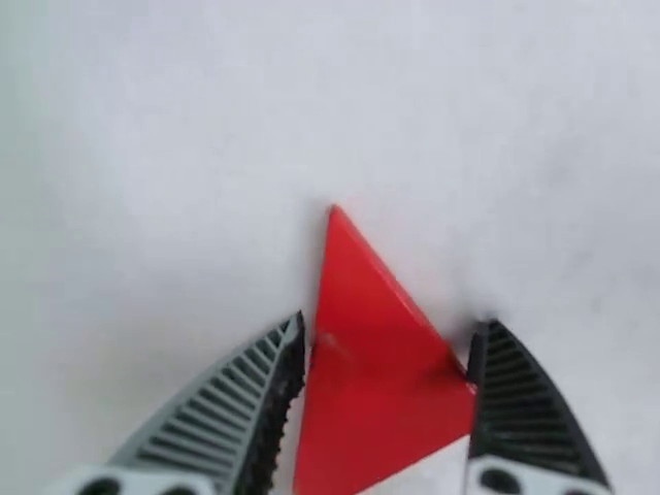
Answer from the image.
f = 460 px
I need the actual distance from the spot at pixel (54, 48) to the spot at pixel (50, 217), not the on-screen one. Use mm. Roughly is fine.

41 mm

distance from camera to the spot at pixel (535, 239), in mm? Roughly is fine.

116 mm

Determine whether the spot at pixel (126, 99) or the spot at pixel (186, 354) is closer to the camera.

the spot at pixel (126, 99)

